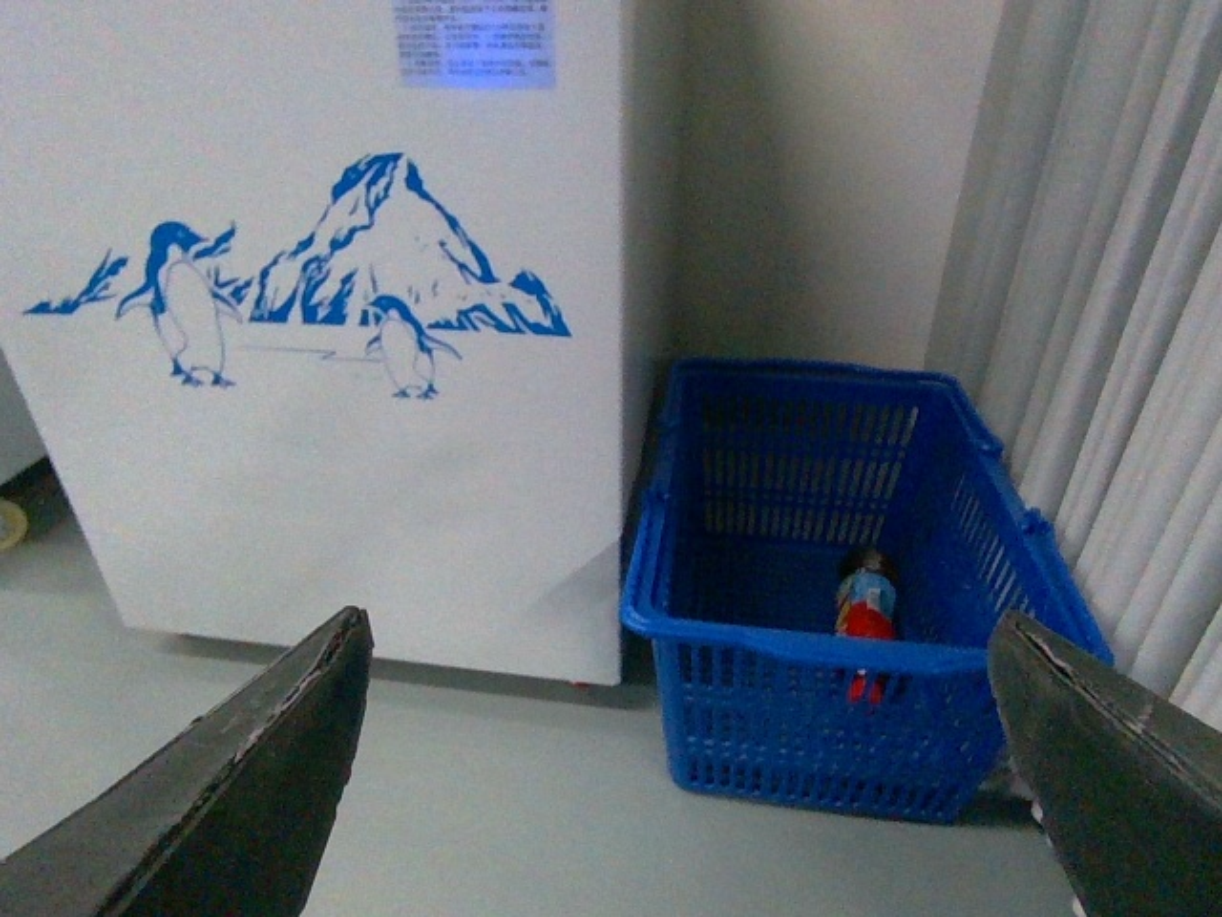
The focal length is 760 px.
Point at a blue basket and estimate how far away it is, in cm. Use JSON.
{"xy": [842, 767], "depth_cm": 64.1}
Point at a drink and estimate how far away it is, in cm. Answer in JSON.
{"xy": [865, 608], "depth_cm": 78.7}
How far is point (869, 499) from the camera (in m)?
0.91
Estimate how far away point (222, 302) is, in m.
0.57
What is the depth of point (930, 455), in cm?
82.9
